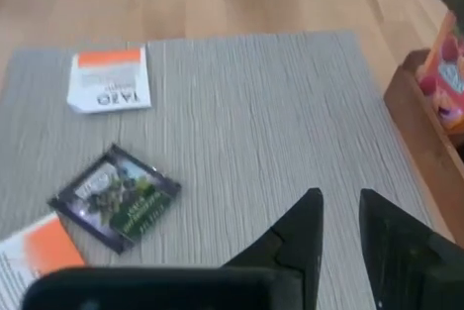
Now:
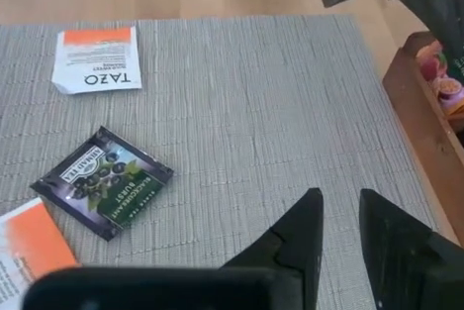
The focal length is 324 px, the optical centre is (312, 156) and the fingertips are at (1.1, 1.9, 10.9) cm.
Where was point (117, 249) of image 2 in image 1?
[128, 261]
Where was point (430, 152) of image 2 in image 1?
[431, 165]
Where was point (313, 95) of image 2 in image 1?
[315, 110]
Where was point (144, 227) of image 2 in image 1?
[154, 240]
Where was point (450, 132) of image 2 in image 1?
[450, 146]
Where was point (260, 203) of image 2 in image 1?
[265, 214]
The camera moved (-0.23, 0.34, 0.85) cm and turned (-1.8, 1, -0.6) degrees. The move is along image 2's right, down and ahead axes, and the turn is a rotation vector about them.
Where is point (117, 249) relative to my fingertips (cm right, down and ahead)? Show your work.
Match in image 1: (128, 261)
Lens distortion: small
Without the rotation = (128, 261) rotated by (1.8, -1, 0.6) degrees = (121, 249)
Disparity in x = 121 - 117 = 4 px, too small to triangulate
Depth by eye ≈ 21.8 cm
Right of the camera ≈ -13.3 cm
Down from the camera ≈ 6.3 cm
Offset = (right, down, depth) - fingertips = (-13.3, 6.3, 21.8) - (1.1, 1.9, 10.9) = (-14.4, 4.4, 10.9) cm
Between the fingers? no
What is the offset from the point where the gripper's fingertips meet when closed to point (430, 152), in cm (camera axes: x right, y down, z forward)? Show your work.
Match in image 1: (431, 165)
Lens distortion: small
Without the rotation = (431, 165) rotated by (1.8, -1, 0.6) degrees = (425, 156)
Disparity in x = 425 - 430 = -5 px, too small to triangulate
Depth by eye ≈ 28.3 cm
Right of the camera = (x - centre x) · depth / focal length = (430 - 312) · 28.3 / 324 = 10.3 cm
Down from the camera = (y - centre y) · depth / focal length = (152 - 156) · 28.3 / 324 = -0.3 cm
Offset = (right, down, depth) - fingertips = (10.3, -0.3, 28.3) - (1.1, 1.9, 10.9) = (9.2, -2.2, 17.4) cm
Between the fingers? no
